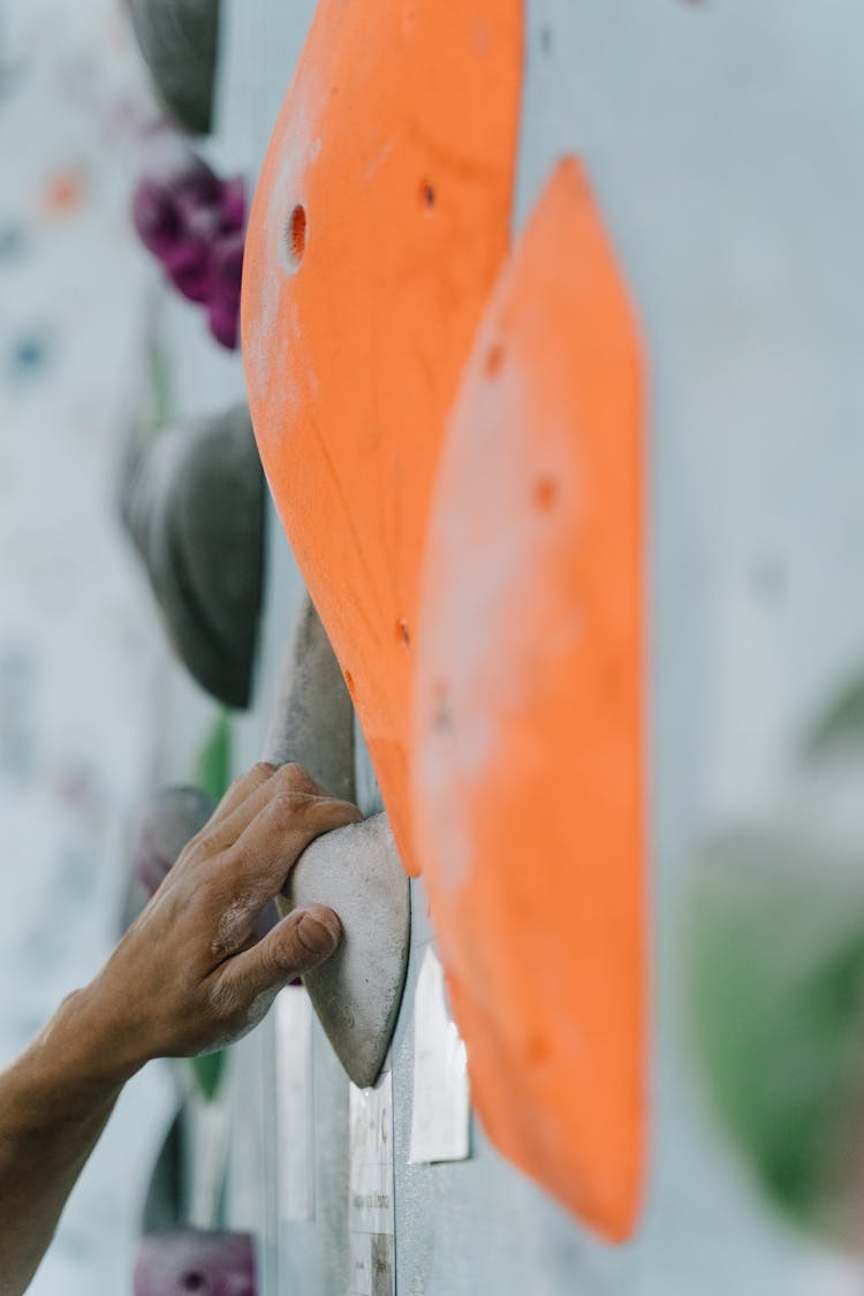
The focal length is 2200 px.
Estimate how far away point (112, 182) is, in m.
2.020
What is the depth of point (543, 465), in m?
0.713
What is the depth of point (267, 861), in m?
1.003
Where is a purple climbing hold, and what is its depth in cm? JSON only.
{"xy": [195, 229], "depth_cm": 160.9}
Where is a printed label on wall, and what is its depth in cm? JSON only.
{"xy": [294, 1103], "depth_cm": 130.4}
